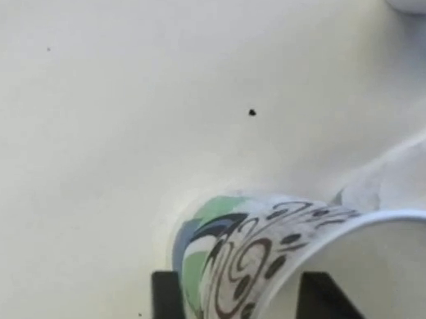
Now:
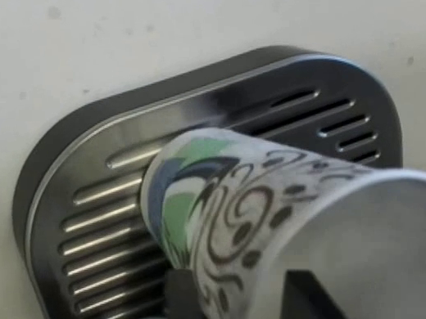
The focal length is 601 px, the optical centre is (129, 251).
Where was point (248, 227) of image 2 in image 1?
moved
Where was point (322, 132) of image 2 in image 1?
out of view
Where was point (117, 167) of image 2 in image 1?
out of view
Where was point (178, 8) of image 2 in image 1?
out of view
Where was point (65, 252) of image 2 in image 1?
out of view
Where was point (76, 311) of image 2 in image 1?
out of view
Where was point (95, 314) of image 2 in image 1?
out of view
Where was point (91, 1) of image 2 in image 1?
out of view
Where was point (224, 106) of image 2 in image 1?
out of view
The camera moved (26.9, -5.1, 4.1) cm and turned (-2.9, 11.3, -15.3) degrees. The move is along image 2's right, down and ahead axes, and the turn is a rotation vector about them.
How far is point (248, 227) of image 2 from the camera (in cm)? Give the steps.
Same point in image 1: it moved, so can't triangulate
Estimated depth ≈ 17.7 cm
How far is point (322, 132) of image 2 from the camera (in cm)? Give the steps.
Same point in image 1: out of view, so can't triangulate
Estimated depth ≈ 29.0 cm
